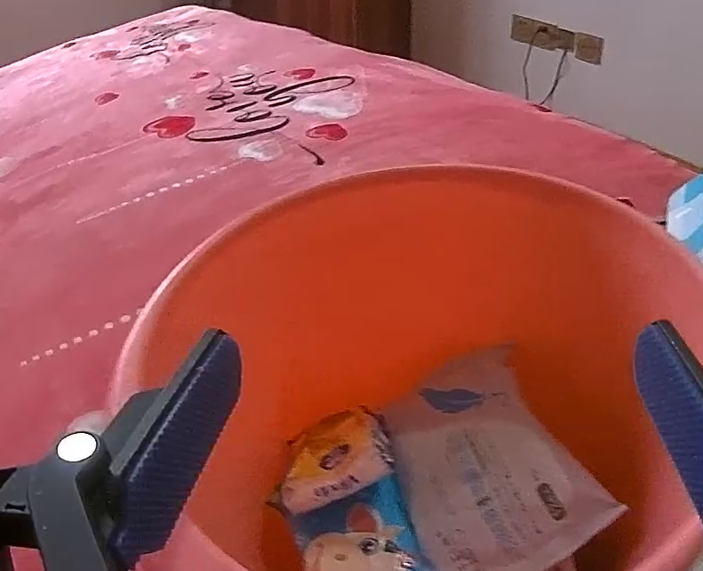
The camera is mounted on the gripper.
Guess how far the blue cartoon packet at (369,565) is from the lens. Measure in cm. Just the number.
21.7

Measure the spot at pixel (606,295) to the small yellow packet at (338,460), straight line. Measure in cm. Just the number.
14.3

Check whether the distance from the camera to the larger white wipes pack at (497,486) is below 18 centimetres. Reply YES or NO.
NO

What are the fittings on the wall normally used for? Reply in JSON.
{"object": "wall sockets", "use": "supplying electricity to plugged-in devices"}

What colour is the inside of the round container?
The inside of the container is orange.

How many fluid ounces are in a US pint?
16 fluid ounces

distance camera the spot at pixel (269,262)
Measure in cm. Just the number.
24.0

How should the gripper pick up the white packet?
Gently, by an edge, without squeezing hard.

